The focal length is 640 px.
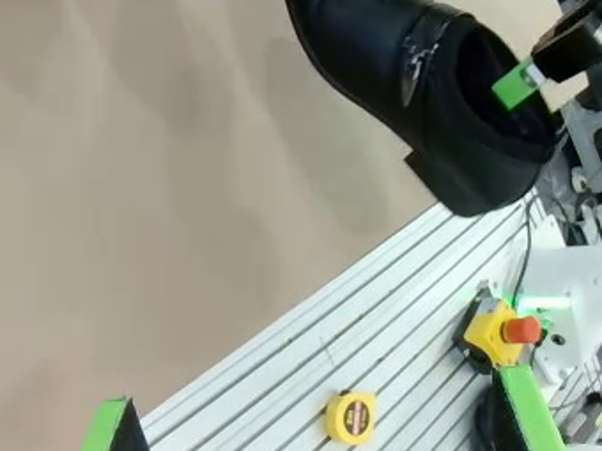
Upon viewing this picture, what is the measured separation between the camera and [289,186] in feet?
1.769

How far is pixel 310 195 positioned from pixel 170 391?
0.683 feet

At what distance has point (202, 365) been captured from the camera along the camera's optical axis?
462 mm

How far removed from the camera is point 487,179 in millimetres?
431

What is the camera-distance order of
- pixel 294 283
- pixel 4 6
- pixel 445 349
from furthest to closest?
1. pixel 445 349
2. pixel 294 283
3. pixel 4 6

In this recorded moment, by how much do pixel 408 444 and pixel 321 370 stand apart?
0.174 m

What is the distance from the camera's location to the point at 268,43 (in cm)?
54.9

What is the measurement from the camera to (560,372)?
95.0 cm

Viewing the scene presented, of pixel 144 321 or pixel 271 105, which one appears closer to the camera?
pixel 144 321

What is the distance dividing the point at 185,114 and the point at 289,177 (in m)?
0.107

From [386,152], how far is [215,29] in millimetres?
210

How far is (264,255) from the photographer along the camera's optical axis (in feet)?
1.683

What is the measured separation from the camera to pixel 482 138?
1.367 ft

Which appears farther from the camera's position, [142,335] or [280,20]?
[280,20]

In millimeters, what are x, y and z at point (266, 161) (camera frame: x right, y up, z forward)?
(-29, 53, 529)

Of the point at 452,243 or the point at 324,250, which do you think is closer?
the point at 324,250

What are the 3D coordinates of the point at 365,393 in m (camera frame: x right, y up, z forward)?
(0.073, -0.192, 0.713)

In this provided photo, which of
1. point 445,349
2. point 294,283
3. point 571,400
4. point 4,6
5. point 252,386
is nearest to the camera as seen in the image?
point 4,6

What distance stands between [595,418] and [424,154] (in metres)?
0.823

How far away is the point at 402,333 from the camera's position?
79.1 cm

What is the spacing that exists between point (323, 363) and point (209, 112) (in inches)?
13.24

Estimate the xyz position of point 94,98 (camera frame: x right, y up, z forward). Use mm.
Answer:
(-148, 91, 439)

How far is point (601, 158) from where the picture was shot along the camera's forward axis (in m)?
2.667
